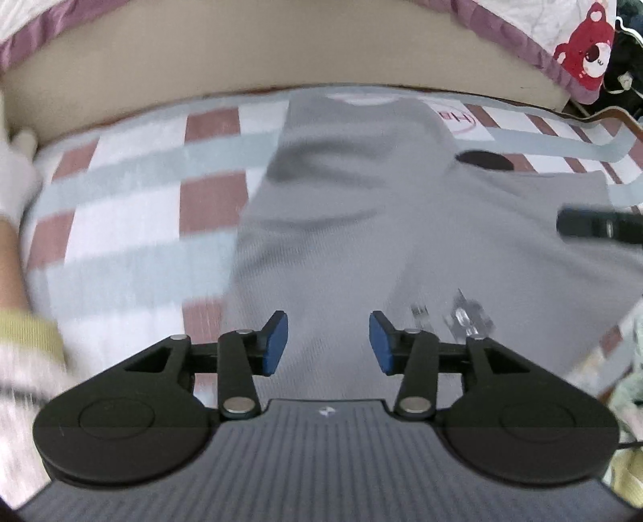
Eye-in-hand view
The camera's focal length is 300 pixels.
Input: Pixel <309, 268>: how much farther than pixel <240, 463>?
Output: about 0.190 metres
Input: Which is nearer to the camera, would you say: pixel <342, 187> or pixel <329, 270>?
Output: pixel <329, 270>
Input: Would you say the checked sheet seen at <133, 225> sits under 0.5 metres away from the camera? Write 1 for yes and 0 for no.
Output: 1
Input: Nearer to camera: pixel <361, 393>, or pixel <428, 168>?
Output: pixel <361, 393>
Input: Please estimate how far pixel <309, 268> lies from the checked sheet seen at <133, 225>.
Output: about 0.172 metres
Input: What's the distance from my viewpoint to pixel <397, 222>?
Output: about 0.265 metres
